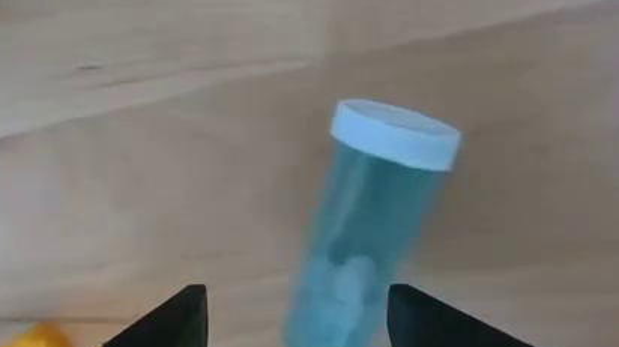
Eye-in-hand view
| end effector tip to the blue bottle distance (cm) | 4.1 |
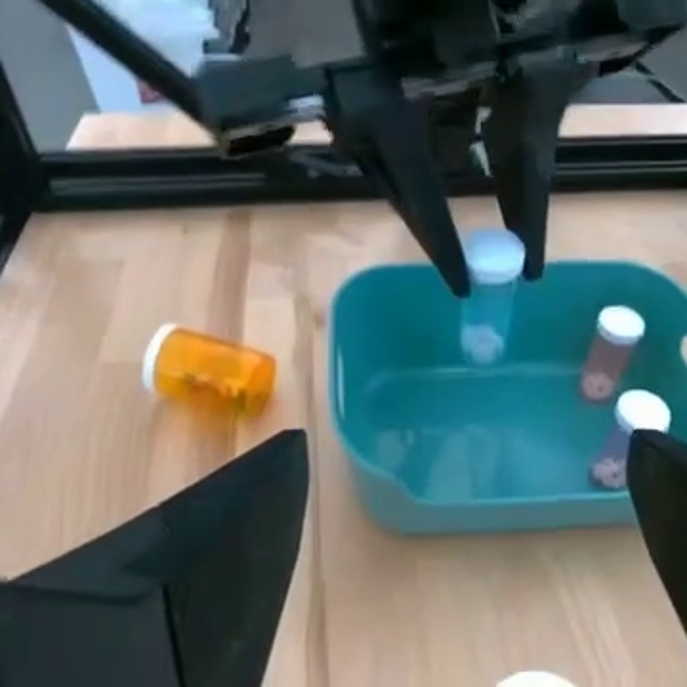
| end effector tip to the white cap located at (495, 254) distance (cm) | 14.0 |
